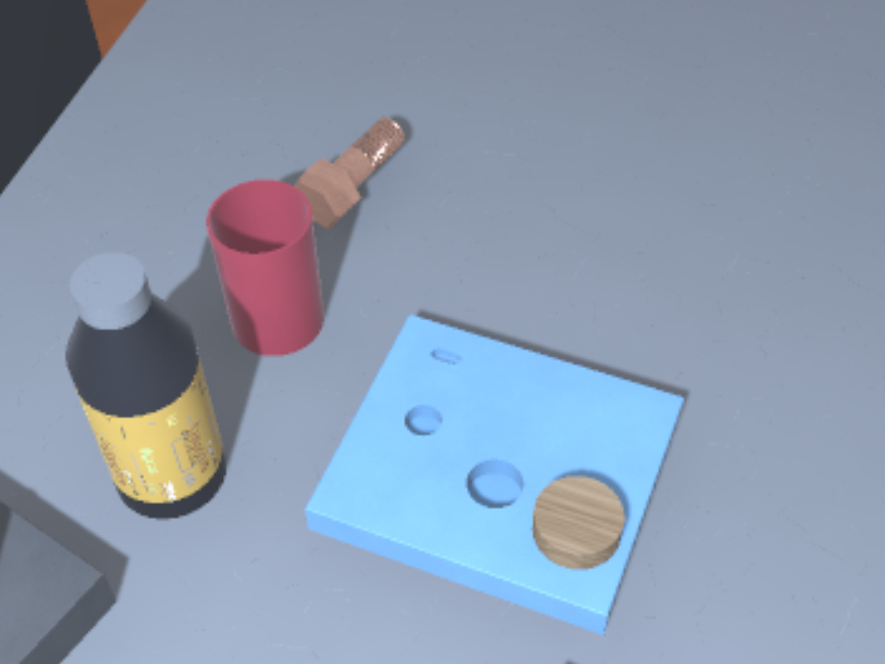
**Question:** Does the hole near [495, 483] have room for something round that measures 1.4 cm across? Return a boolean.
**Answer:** true

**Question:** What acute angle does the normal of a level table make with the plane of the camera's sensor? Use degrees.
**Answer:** 51 deg

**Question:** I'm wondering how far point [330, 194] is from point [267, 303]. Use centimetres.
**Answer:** 9.4 cm

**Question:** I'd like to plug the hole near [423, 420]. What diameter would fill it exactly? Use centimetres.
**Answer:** 1.8 cm

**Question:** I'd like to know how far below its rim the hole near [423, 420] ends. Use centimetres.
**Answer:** 0.9 cm

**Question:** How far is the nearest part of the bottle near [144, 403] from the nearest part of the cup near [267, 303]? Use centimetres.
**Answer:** 5.1 cm

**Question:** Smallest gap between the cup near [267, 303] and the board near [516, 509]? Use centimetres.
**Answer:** 4.5 cm

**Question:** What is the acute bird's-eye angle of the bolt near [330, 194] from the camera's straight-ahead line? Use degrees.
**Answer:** 36 deg

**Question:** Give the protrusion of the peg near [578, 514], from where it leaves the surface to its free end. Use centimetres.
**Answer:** 1.4 cm

